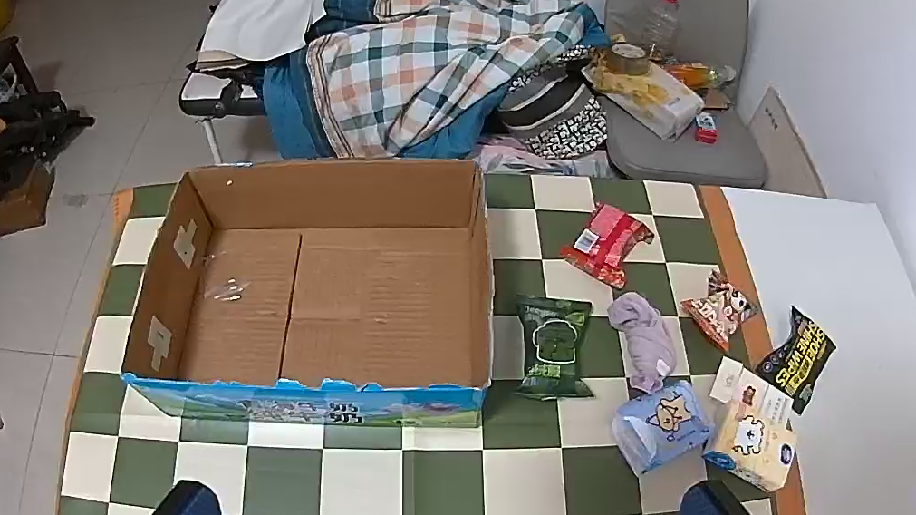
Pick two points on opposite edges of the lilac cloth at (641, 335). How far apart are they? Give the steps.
True size ≈ 10.5 cm
Edge pixels: (628, 292), (659, 388)
Apparent size = √((659 − 628)² + (388 − 292)²) = 101 px
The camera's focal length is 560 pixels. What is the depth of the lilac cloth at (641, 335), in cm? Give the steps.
Distance from the camera = focal length × true size / apparent size = 560 × 10.5 / 101 = 58.2 cm
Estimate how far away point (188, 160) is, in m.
1.630
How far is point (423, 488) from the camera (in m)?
0.508
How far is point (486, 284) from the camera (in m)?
0.504
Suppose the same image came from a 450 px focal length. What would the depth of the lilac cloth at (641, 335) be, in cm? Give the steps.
Distance from the camera = focal length × true size / apparent size = 450 × 10.5 / 101 = 46.8 cm
